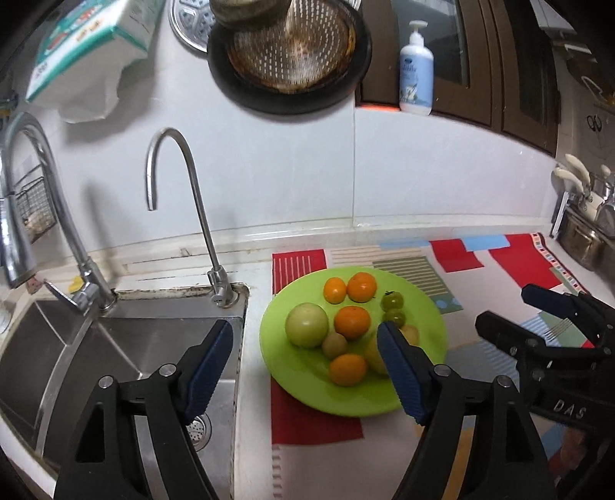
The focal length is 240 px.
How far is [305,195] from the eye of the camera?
0.371 metres

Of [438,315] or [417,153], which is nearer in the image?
[438,315]

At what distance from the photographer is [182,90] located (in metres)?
0.247

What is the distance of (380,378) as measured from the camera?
211 mm

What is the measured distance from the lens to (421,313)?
26.9 centimetres

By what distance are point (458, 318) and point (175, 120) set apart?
50.3cm

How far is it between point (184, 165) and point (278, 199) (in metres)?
0.166

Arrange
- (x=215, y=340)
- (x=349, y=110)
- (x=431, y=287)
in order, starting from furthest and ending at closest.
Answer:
(x=431, y=287), (x=349, y=110), (x=215, y=340)

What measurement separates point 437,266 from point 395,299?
0.154 metres

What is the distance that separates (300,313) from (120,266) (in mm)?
416

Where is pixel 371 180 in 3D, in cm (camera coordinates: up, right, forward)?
(13.3, 10.9, 36.4)

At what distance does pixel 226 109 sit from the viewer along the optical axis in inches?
10.93

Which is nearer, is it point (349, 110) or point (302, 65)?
point (302, 65)

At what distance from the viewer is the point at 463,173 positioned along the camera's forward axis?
359 millimetres

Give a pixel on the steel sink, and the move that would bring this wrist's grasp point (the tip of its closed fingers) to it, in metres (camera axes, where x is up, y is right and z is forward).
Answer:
[127, 346], offset (-0.100, -0.280, 0.147)

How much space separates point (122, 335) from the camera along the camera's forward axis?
0.962 ft

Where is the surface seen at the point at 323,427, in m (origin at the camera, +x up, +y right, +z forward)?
(-0.152, 0.017, 0.177)

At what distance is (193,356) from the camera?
3.22 inches
